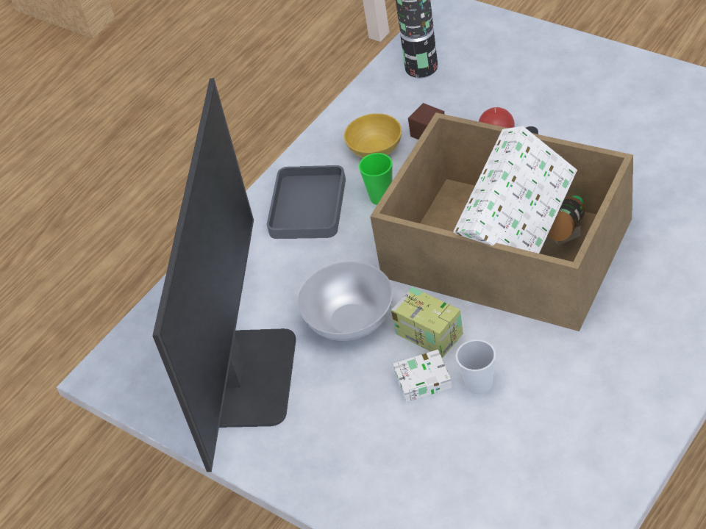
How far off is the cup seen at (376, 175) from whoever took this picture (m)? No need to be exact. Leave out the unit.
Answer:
2.6
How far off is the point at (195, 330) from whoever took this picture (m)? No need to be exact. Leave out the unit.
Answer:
2.1
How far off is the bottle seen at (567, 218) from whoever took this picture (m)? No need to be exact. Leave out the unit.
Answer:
2.4
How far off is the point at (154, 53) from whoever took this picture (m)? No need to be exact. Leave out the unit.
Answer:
4.2
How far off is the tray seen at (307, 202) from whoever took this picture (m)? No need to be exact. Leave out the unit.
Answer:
2.7
